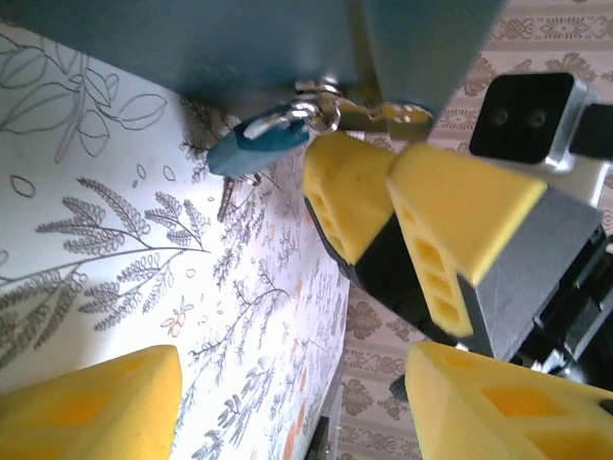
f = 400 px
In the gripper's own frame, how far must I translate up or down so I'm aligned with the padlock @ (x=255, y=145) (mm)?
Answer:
Up 39 mm
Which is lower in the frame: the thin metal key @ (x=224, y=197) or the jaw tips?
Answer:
The jaw tips
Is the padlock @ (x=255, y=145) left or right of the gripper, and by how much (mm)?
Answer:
Left 11 mm
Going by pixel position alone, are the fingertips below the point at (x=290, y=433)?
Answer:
No
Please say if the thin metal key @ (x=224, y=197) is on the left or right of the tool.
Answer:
Left
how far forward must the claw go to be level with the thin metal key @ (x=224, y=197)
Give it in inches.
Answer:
2.9 in
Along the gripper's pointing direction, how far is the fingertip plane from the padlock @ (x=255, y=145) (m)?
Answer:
0.045 m
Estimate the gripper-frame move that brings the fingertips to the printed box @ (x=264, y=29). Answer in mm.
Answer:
Left 6 mm, then up 70 mm, then forward 8 mm
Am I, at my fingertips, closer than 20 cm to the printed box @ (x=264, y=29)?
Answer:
Yes
